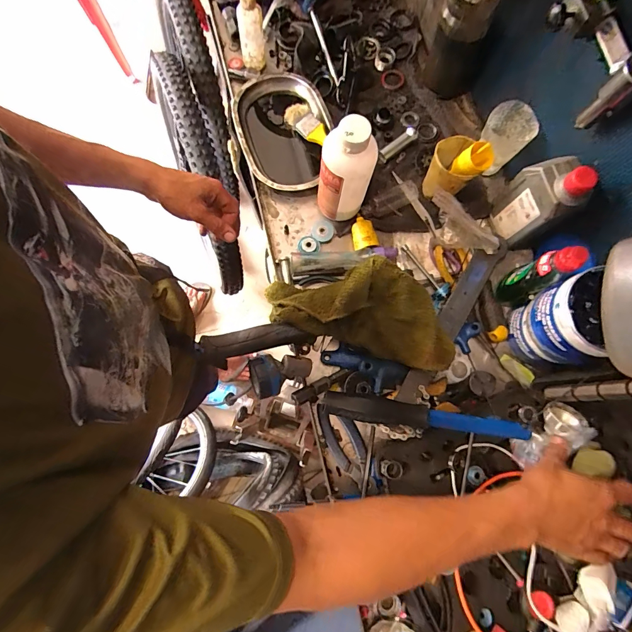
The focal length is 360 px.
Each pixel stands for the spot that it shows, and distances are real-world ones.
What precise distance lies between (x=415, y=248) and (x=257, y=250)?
96.5 cm

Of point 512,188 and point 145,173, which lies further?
point 512,188

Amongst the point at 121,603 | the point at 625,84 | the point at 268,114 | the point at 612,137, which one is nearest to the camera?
the point at 121,603

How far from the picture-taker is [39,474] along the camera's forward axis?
188 millimetres

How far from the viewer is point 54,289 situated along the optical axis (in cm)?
24.3

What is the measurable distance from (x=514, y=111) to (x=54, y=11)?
70.95 inches

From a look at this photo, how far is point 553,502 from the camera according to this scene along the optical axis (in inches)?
14.66

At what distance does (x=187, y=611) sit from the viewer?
223 millimetres

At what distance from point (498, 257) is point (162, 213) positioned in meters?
1.172

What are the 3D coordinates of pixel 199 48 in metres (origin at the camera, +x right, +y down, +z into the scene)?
(-0.279, -0.644, 0.872)

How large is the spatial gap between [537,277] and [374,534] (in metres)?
0.390

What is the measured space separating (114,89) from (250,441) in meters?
1.593

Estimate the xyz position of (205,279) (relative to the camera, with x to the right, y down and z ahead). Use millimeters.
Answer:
(-435, -142, 1428)

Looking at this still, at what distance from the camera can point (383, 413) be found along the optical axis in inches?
18.04

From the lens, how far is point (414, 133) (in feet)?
2.008

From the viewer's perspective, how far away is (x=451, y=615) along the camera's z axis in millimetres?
462

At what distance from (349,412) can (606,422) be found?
0.331 meters

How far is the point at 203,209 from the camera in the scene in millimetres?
490

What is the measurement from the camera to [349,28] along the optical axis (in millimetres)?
668

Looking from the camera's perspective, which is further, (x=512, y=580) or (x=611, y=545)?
(x=512, y=580)

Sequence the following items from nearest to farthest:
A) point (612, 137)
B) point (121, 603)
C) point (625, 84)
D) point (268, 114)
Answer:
point (121, 603), point (625, 84), point (612, 137), point (268, 114)

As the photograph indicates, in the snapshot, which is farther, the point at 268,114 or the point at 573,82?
the point at 268,114

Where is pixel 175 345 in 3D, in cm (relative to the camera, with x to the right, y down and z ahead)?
(-21.2, 4.5, 54.9)
